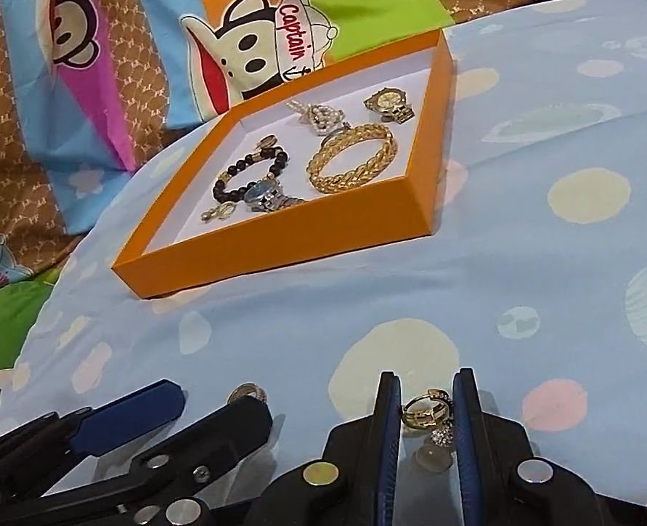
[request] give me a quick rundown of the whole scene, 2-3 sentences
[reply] An open orange box with a white interior sits on a light blue polka-dot sheet, holding bracelets, watches and other jewelry. Two black grippers with blue pads reach in from the bottom, and the right one has a gold-colored ring between its jaws. Behind the box is a colorful cloth with cartoon characters on it.
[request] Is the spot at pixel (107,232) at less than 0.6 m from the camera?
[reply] Yes
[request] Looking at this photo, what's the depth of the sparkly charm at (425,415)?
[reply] 0.125 m
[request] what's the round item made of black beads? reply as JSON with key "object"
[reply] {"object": "beaded bracelet"}
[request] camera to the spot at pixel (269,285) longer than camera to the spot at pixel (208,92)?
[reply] No
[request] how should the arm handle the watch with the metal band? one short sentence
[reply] Grip it gently by the band and avoid pressing on or scratching the watch face.
